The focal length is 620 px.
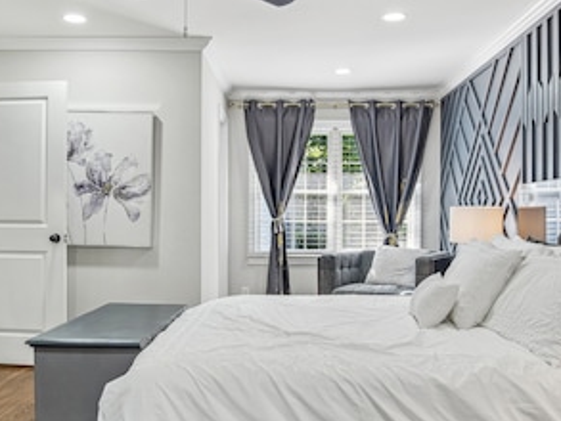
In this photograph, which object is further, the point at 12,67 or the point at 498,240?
the point at 12,67

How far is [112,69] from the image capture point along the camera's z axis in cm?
484

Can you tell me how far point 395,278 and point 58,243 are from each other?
2.79 meters

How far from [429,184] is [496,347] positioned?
4.34 m

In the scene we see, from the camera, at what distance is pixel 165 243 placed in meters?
4.77

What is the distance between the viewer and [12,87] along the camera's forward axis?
467cm

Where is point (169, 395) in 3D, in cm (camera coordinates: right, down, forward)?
(-39, 65, 217)

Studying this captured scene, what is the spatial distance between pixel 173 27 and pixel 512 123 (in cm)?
251

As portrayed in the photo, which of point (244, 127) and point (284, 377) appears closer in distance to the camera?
point (284, 377)

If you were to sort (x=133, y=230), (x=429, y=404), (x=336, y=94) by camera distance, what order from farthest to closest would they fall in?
(x=336, y=94)
(x=133, y=230)
(x=429, y=404)

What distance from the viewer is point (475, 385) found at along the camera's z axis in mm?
2141

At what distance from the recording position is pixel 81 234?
4.77 m

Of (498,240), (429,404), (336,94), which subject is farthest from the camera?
(336,94)

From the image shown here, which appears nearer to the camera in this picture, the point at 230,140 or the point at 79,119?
the point at 79,119

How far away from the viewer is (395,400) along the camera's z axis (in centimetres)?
215

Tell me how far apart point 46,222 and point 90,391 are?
2.36 meters

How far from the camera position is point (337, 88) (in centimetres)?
656

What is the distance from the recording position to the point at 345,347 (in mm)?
2353

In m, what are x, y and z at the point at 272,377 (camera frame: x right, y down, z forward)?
(-0.03, 0.59, 2.18)

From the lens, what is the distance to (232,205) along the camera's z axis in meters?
6.69

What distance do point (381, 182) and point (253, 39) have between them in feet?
7.77

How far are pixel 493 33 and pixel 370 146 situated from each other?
2216 millimetres

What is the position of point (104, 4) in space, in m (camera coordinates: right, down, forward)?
(-1.13, -1.32, 4.06)
